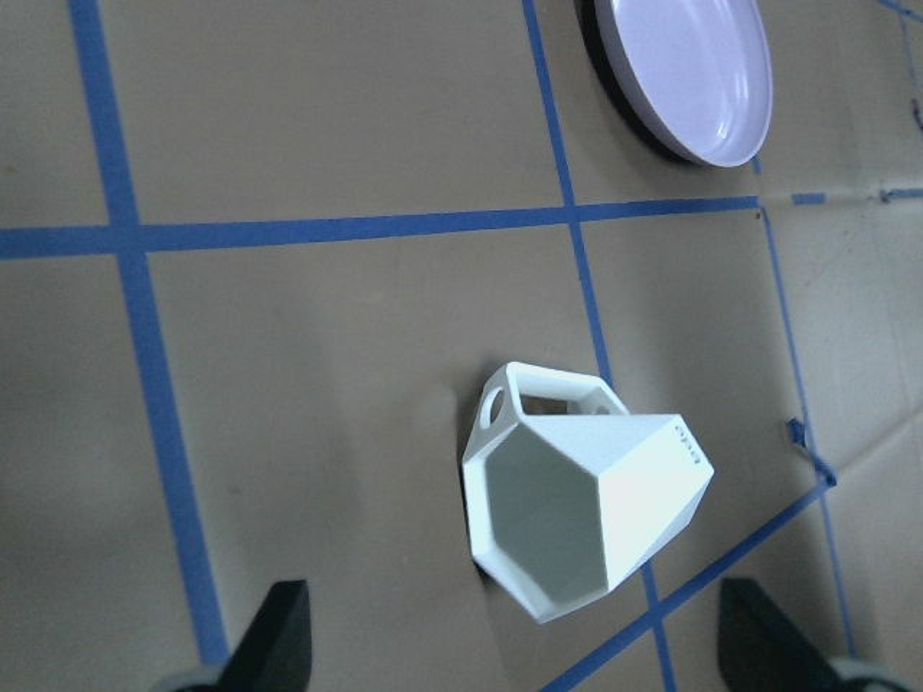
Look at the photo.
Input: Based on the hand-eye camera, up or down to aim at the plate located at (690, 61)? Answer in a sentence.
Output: Aiming the end effector at the plate located at (690, 61) requires, in the camera image, a move up.
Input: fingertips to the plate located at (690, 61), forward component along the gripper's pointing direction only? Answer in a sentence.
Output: Ignoring sideways offset, the plate located at (690, 61) is ahead of the fingertips along the gripper's pointing direction by 0.350 metres.
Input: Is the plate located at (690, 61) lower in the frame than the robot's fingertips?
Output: No.
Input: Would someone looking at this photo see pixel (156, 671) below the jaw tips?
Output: Yes.
